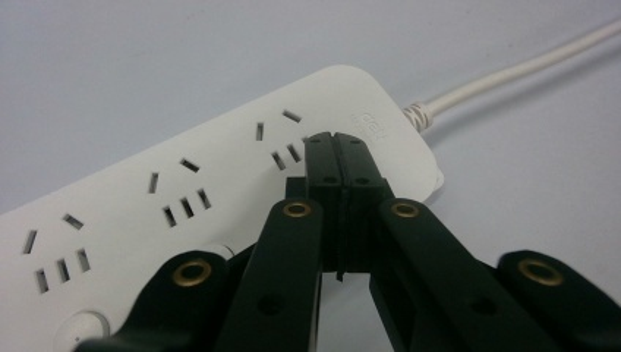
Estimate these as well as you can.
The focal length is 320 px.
Question: Tell me if the white power strip near [220, 182] is beyond 50 millimeters from the camera. Write 1 for yes and 0 for no.
Answer: 1

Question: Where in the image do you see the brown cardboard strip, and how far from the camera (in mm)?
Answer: not in view

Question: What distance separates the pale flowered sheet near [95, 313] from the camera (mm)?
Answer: not in view

